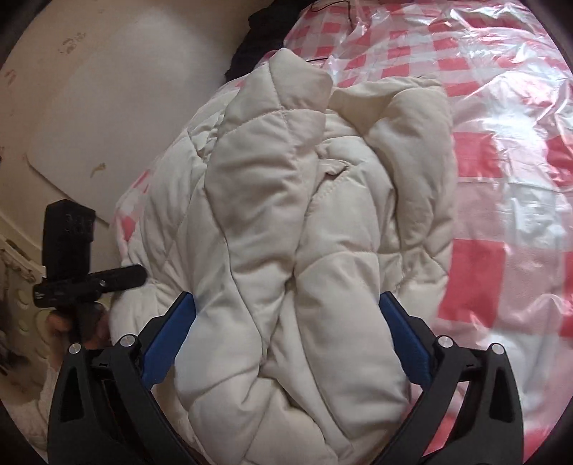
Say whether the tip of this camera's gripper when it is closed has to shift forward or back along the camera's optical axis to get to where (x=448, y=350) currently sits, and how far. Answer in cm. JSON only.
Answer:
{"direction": "back", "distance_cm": 7.2}

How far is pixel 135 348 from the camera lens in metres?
0.060

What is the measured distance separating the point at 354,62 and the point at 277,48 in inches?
12.04

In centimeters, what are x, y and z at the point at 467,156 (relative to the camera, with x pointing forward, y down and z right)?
(12.8, -6.3, 14.8)

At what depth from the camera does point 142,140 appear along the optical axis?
605 millimetres

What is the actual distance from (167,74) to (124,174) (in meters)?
0.403

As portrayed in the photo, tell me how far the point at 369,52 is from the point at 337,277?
21.56 inches

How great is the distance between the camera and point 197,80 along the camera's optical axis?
0.656m

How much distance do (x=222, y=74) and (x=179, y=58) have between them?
19.8cm

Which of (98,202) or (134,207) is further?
(98,202)

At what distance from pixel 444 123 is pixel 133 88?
881 mm

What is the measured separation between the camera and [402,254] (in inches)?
5.02

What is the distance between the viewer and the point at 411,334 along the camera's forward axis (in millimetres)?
77

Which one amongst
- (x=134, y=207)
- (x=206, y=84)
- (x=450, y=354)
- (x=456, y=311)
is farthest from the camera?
(x=206, y=84)

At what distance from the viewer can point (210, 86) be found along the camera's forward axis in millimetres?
696

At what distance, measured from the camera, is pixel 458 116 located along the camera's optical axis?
0.477ft

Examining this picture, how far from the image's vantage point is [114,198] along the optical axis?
58.8 cm

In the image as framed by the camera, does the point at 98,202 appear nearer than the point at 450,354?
No

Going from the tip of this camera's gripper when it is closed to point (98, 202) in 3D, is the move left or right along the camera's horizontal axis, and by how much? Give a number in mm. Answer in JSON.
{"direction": "left", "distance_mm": 646}

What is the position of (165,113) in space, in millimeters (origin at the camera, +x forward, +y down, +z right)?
(628, -433, -438)

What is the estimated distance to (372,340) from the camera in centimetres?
8.6

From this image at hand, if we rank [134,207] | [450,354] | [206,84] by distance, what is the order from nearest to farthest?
[450,354], [134,207], [206,84]

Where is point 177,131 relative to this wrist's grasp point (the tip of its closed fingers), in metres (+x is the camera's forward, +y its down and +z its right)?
(0.549, -0.410, -0.402)

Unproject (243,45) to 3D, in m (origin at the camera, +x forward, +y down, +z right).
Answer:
(0.565, -0.668, -0.152)

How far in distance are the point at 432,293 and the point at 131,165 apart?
2.762ft

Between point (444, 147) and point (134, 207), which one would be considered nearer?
point (444, 147)

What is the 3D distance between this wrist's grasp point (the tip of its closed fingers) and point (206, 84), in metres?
0.889
